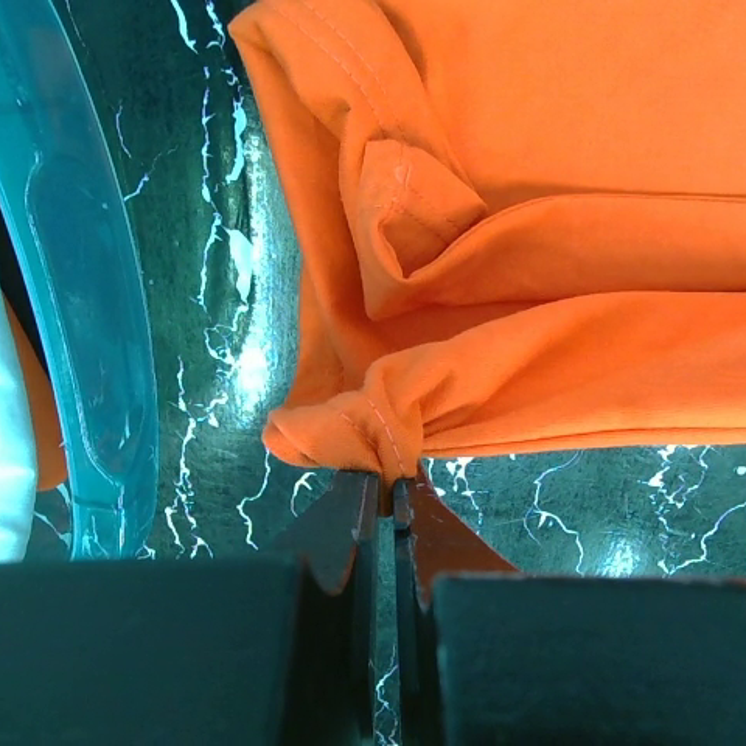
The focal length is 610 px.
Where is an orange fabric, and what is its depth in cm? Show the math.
Location: (52, 473)
Opposite edges: (28, 339), (54, 487)
Apparent size = √((54 - 28)² + (487 - 339)²) = 150 px
Real size ≈ 5.7 cm
Depth = focal length × real size / apparent size = 610 × 5.7 / 150 = 23.2 cm
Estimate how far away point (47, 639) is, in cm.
3.1
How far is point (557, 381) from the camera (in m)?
0.19
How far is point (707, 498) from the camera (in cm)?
27.0
